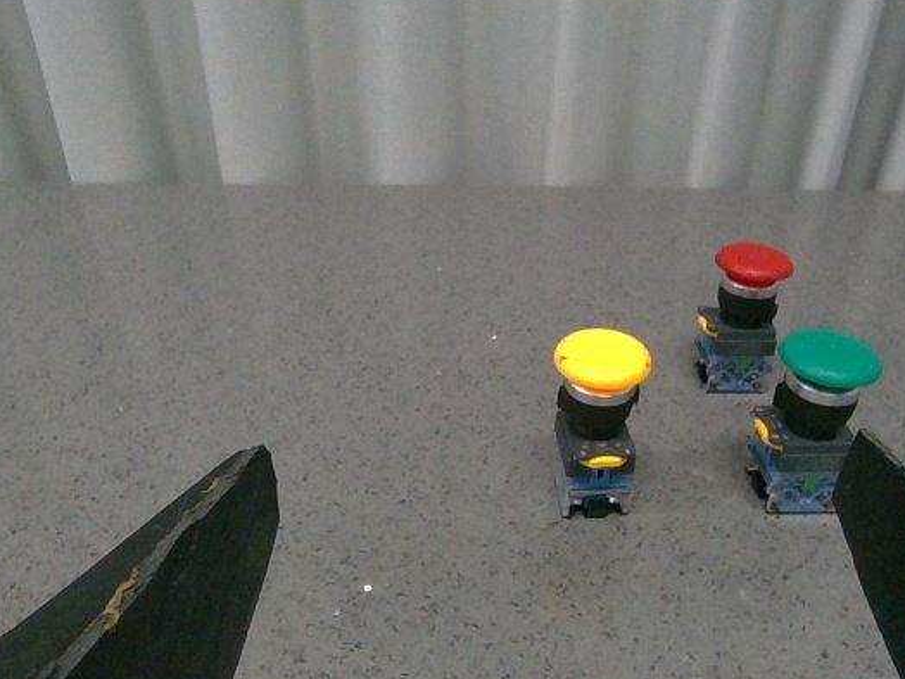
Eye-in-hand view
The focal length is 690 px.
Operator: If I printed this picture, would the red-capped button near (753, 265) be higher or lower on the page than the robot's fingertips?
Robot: Higher
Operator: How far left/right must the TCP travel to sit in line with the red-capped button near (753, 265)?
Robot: Right: 129 mm
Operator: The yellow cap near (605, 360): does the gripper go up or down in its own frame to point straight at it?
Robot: Down
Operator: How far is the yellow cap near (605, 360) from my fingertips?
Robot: 174 mm
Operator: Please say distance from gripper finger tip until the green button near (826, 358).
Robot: 215 mm
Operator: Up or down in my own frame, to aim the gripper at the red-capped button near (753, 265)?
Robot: Down
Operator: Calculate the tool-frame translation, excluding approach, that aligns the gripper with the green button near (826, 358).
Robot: Right: 129 mm and down: 82 mm
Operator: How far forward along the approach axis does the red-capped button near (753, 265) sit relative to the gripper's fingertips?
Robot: 237 mm
